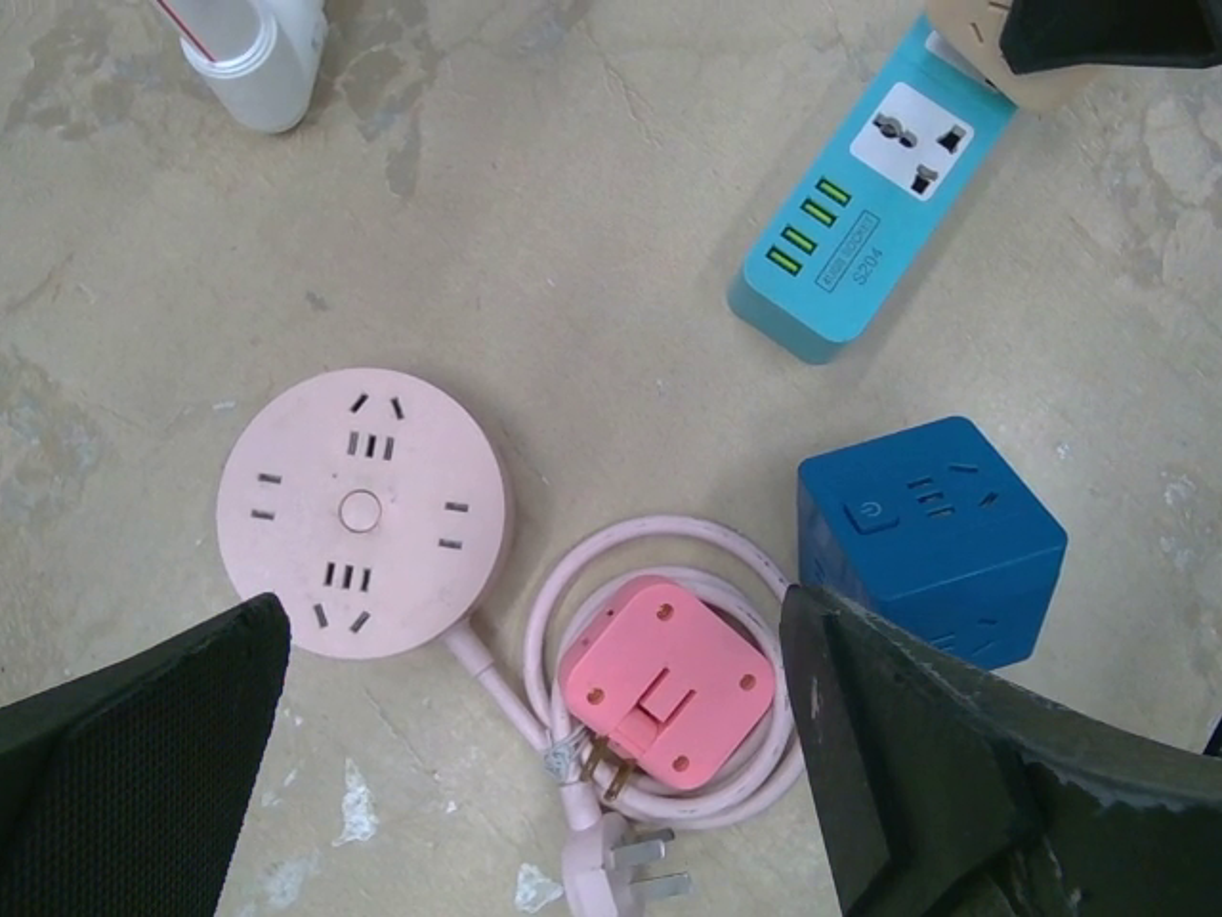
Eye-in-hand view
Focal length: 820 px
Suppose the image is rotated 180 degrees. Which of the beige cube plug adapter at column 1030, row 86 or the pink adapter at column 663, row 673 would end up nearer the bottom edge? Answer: the beige cube plug adapter
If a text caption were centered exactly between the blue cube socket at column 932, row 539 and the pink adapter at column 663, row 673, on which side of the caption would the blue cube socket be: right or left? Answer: right
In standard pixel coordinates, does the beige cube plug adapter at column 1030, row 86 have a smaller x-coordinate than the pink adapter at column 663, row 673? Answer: no
